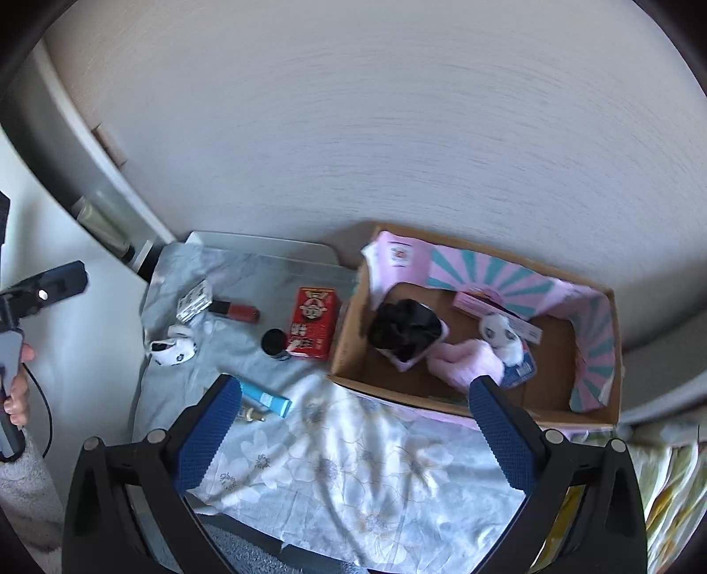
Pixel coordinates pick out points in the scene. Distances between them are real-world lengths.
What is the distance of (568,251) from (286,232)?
340 millimetres

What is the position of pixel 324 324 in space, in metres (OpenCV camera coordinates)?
(-0.033, 0.030, 0.316)

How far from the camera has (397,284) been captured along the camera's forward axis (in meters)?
0.345

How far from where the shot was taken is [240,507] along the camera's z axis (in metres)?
0.248

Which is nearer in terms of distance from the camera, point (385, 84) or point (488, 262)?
point (385, 84)

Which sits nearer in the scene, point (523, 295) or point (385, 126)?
point (385, 126)

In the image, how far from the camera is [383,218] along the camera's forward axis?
0.894 ft

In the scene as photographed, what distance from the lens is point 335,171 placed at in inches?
9.12

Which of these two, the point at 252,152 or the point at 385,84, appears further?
the point at 252,152

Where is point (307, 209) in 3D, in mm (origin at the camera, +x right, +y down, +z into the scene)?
(-52, -101, 293)

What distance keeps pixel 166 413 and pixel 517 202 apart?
51.2 centimetres

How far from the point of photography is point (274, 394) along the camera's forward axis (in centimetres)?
31.2

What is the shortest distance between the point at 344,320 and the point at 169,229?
40.6 centimetres

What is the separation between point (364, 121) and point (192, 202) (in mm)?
287

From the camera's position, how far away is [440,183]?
0.691ft

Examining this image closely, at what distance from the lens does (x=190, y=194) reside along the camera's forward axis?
310mm

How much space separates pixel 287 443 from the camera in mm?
284

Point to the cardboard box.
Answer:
[552, 415]
